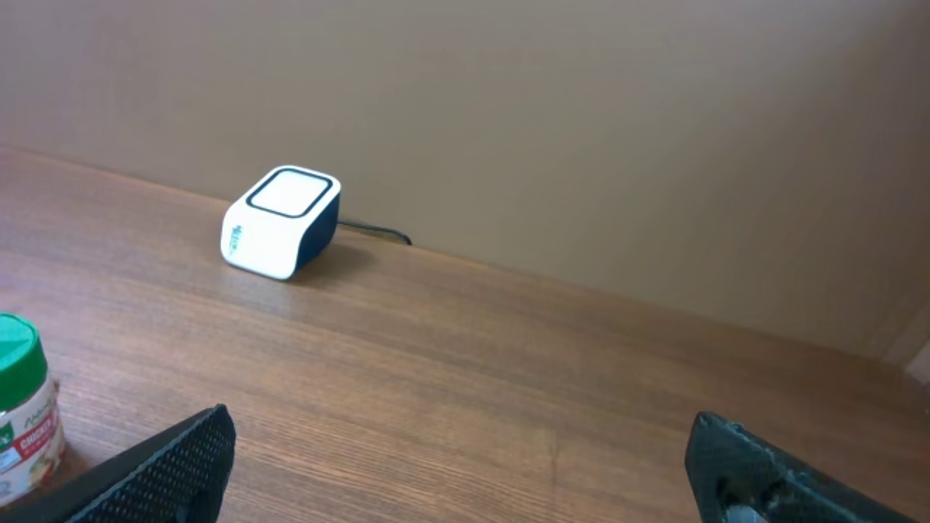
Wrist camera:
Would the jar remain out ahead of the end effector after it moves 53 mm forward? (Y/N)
Y.
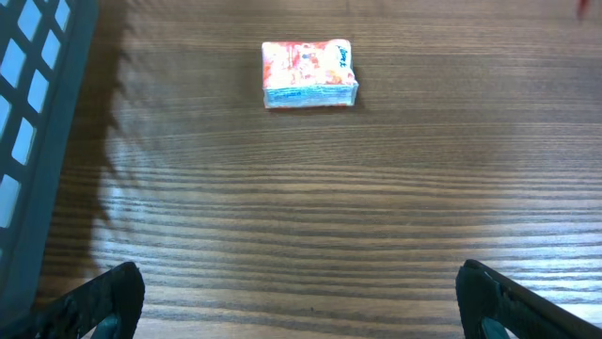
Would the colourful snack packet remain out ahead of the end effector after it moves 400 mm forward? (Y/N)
N.
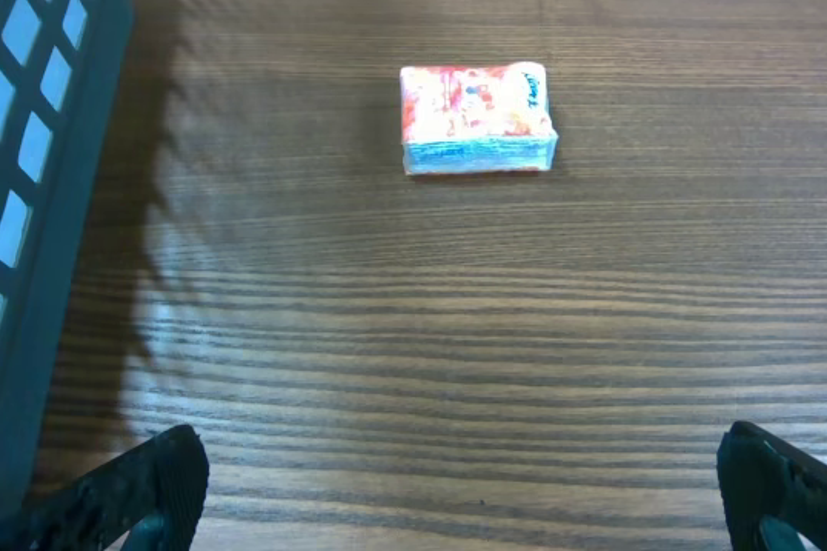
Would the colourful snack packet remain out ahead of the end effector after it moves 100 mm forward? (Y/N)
Y.
